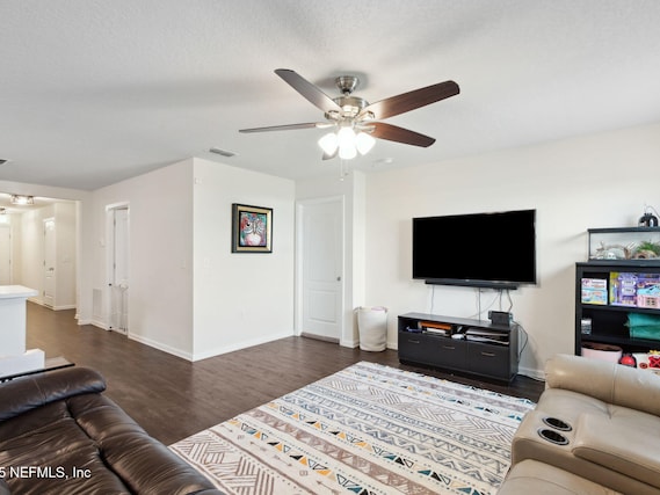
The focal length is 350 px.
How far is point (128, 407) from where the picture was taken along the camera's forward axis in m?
2.93

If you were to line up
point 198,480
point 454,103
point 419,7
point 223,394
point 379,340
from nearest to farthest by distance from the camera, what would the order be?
point 198,480, point 419,7, point 454,103, point 223,394, point 379,340

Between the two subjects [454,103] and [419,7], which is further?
[454,103]

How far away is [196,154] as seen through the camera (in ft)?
13.4

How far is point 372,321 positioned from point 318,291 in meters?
1.10

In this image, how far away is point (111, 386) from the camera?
3387 millimetres

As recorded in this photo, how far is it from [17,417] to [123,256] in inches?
171

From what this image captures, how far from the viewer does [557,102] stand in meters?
2.62

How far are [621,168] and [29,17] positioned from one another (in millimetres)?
4385

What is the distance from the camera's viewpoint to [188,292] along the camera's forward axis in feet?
13.9

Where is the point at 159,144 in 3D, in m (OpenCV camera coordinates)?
(-1.77, -1.07, 3.66)

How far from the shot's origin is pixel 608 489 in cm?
128

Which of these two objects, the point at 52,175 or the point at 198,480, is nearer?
the point at 198,480

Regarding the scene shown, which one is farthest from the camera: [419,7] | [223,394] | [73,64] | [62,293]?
[62,293]

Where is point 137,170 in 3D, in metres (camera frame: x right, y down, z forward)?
(-2.66, -1.06, 4.87)

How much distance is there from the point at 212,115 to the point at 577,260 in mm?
3618

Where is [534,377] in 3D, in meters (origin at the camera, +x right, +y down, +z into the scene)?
(2.12, 1.35, 3.60)

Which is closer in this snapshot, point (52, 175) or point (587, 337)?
point (587, 337)

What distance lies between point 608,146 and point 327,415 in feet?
11.5

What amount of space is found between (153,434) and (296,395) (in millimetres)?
1137

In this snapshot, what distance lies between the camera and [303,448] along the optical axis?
2315mm

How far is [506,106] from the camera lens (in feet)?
8.80

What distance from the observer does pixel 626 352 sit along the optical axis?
10.2ft
